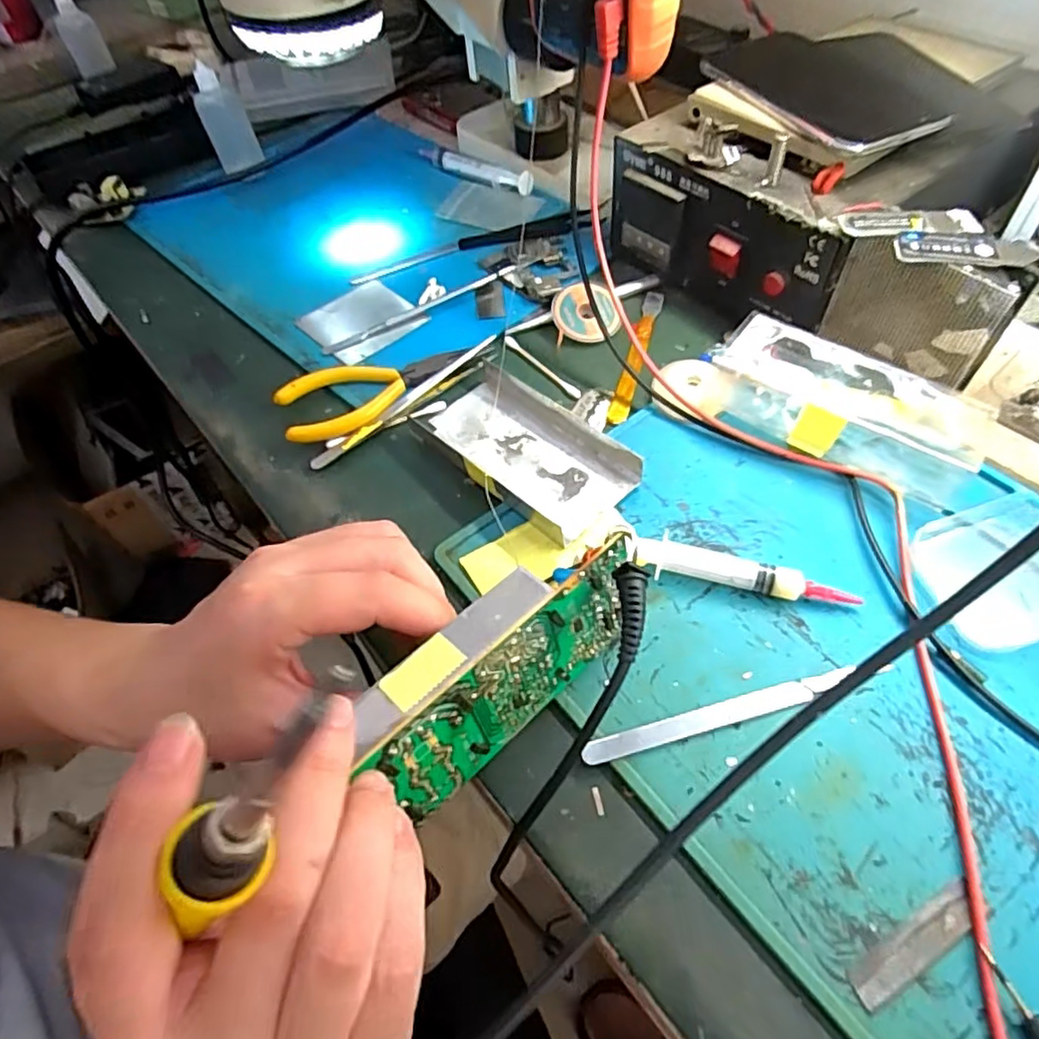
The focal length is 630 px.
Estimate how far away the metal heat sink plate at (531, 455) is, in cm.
34.7
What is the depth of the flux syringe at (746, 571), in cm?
29.3
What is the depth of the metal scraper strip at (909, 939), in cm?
21.1
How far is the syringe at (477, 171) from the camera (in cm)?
52.4
